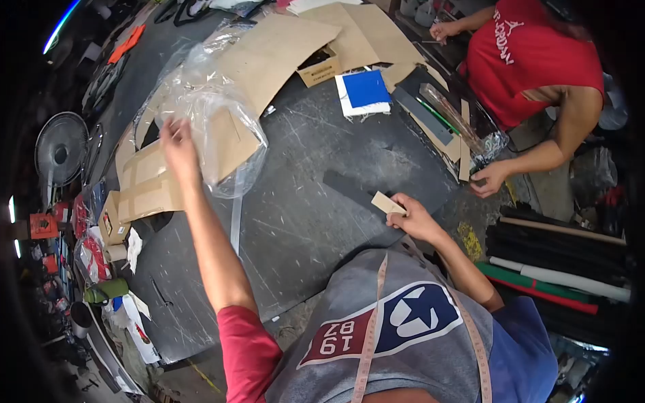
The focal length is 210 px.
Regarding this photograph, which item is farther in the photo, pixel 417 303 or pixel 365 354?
pixel 417 303

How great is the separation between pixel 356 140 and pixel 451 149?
283mm

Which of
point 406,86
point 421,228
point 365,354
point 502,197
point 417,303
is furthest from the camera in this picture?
point 502,197

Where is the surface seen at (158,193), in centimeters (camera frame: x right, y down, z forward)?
(-52.6, -3.3, 52.0)

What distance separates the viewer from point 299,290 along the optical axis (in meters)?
0.541

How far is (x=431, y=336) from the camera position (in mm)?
184

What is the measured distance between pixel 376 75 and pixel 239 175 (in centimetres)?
49.6

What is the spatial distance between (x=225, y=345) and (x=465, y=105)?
2.729 feet

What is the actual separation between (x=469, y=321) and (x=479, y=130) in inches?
23.42

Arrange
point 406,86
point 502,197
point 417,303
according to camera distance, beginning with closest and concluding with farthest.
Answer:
point 417,303
point 406,86
point 502,197

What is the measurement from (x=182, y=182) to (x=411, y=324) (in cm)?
41.9

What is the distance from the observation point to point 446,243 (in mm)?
361

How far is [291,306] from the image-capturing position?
0.540 meters

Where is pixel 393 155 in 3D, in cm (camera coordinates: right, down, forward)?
(18.7, -12.1, 52.1)

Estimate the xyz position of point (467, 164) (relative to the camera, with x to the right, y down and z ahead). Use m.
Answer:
(0.422, -0.114, 0.500)

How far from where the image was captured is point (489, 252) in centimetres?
126.9

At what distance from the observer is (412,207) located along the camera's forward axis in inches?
16.16

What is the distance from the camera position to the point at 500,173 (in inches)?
17.25

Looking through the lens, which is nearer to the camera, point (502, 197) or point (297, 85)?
point (297, 85)

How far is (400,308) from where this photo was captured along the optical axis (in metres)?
0.261

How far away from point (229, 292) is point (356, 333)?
0.722 ft

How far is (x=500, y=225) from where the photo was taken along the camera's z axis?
1.249 metres

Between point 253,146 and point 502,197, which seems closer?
point 253,146
